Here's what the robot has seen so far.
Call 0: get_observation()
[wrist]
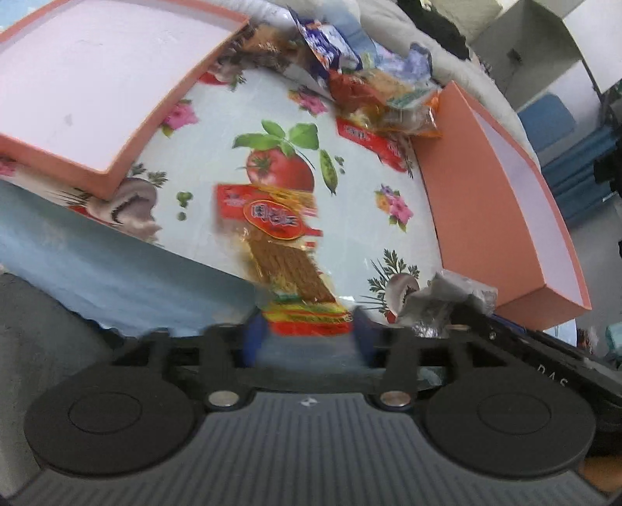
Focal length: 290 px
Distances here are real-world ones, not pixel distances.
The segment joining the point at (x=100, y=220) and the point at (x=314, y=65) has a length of 311 millimetres.
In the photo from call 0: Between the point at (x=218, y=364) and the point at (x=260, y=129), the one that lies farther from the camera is the point at (x=260, y=129).
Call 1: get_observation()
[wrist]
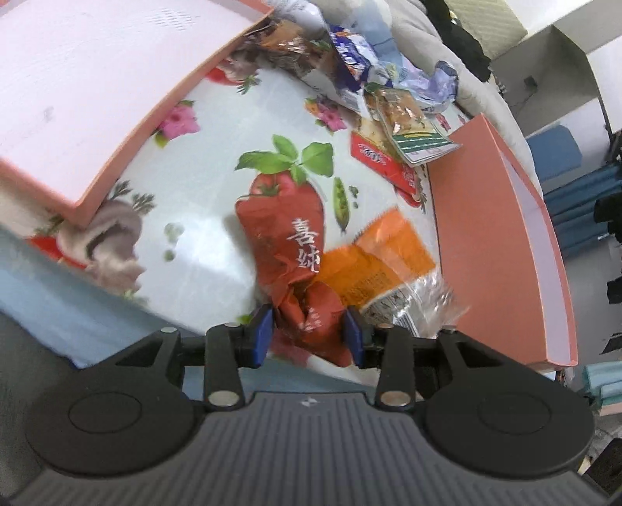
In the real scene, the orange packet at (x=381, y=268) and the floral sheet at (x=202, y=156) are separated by 149 millimetres, point to point.
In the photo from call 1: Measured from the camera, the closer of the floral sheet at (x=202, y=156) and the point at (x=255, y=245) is the point at (x=255, y=245).
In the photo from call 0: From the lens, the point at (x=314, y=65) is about 325 millimetres away.
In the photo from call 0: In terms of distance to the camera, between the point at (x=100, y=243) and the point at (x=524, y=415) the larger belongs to the point at (x=100, y=243).
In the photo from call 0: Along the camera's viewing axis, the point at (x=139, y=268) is 169 millimetres out.
